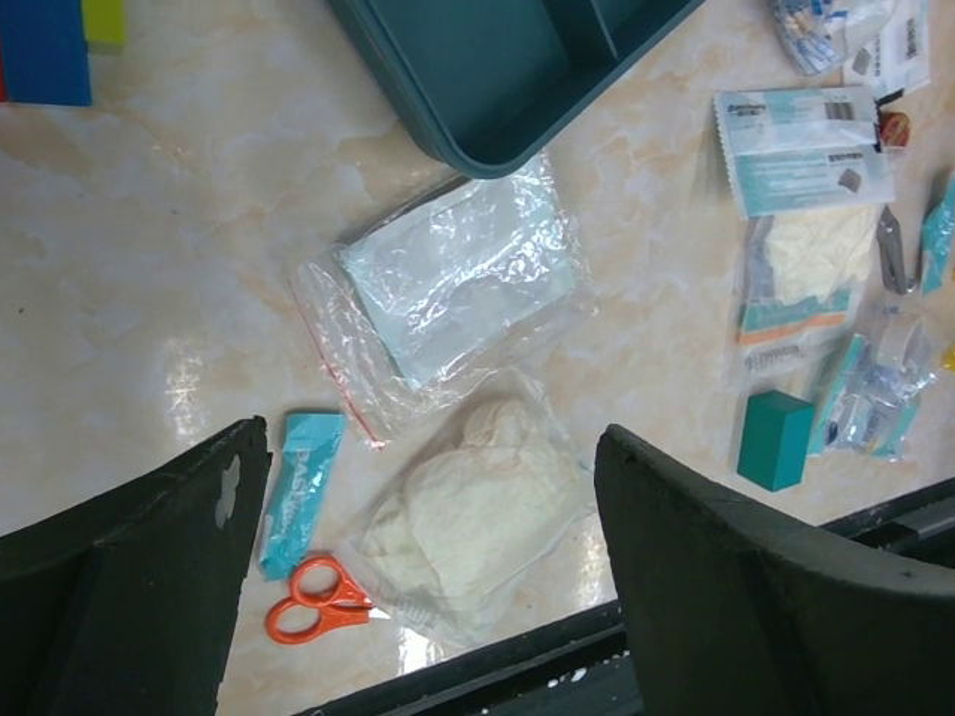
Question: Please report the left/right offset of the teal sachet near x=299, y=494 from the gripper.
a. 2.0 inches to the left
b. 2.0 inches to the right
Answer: a

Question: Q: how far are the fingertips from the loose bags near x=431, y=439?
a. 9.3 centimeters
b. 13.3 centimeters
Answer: b

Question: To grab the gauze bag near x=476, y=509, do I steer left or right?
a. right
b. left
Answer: a

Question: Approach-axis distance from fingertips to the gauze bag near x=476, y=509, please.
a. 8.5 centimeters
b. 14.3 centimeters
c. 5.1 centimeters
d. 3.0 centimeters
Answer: c

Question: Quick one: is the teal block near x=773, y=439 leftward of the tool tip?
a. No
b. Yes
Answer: a

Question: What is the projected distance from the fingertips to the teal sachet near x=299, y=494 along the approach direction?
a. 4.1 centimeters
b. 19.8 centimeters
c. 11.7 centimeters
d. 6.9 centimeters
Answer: a

